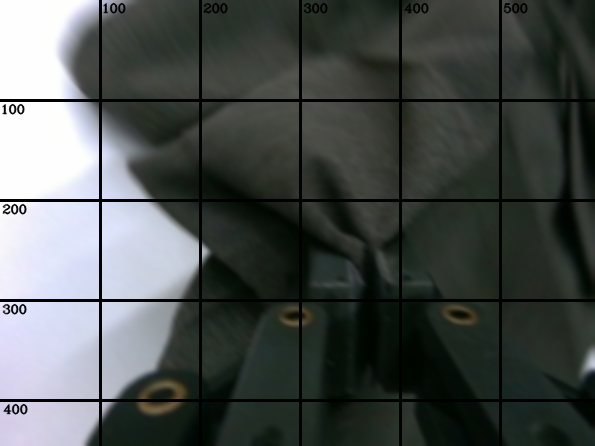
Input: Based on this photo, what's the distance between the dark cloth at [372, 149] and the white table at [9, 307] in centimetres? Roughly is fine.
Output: 16 cm.
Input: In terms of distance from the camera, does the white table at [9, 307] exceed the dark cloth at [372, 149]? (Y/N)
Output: Y.
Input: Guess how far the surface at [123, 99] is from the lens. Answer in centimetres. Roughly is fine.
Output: 17 cm.
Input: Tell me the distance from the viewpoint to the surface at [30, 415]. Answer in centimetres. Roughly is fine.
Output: 15 cm.
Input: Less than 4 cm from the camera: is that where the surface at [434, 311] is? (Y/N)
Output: N.
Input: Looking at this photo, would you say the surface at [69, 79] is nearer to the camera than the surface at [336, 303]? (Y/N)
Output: N.
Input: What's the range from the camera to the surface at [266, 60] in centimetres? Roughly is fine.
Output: 19 cm.
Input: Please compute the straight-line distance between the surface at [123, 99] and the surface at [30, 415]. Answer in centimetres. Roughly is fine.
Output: 13 cm.
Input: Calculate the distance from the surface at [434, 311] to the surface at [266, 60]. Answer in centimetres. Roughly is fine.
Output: 15 cm.
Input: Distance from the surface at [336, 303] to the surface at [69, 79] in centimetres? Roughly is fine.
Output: 22 cm.
